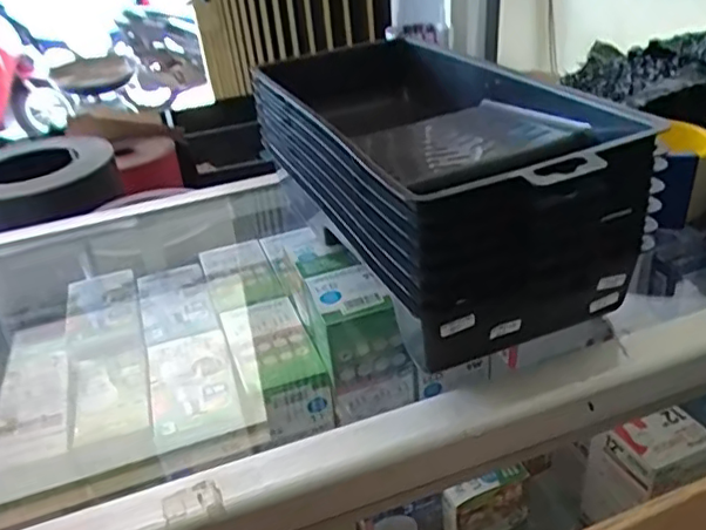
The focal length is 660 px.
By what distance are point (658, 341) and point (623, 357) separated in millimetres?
30

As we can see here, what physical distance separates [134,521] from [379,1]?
2.247 m

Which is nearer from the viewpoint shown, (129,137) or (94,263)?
(94,263)

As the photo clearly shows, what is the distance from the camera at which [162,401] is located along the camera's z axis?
0.483 m

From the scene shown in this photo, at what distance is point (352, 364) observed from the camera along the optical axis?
48.6cm

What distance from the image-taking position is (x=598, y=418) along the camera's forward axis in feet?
1.236

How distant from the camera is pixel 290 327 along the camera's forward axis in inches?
21.66

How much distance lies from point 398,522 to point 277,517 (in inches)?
7.09

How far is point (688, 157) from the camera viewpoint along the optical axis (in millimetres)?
473

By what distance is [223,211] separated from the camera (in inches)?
27.06

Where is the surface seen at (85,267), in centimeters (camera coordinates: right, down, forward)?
(-26.8, 0.3, 65.9)

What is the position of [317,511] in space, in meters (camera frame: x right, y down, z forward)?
(-0.018, 0.125, 0.333)

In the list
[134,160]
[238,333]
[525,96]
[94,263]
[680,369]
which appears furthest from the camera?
[134,160]

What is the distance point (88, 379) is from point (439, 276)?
0.341m

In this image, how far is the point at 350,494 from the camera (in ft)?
1.101

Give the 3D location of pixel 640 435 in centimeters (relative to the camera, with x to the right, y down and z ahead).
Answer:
(21.2, 12.5, 48.4)

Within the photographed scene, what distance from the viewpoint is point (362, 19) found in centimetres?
235.1

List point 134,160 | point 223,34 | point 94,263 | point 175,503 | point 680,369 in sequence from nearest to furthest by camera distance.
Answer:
1. point 175,503
2. point 680,369
3. point 94,263
4. point 134,160
5. point 223,34

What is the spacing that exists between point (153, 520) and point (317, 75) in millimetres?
415

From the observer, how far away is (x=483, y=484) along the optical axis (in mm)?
469

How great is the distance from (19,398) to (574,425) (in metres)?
0.402

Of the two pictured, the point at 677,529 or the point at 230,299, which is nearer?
the point at 677,529
